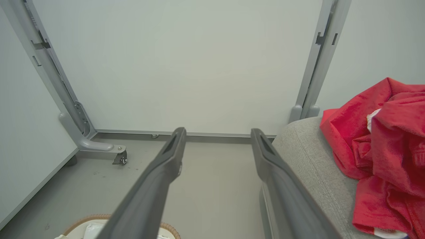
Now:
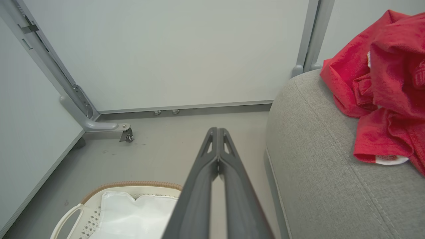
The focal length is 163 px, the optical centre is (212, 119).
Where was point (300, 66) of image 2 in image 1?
[299, 106]
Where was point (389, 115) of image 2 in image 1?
[389, 186]
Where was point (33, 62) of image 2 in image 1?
[38, 79]
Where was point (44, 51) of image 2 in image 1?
[52, 67]
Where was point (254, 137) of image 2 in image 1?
[250, 172]
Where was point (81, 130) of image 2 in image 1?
[75, 148]
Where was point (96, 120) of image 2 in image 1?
[92, 138]
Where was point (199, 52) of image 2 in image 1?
[203, 84]
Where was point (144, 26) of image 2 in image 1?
[154, 56]
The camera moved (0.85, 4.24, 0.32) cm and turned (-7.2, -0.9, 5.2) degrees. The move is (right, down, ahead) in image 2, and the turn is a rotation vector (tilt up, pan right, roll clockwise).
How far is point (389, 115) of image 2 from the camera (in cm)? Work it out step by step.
Same point in image 1: (389, 186)
Lens distortion: too large to triangulate
Estimated depth ≈ 18.2 cm
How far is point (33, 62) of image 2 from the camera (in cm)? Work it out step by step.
Same point in image 1: (38, 79)
Lens distortion: too large to triangulate
Estimated depth ≈ 51.5 cm
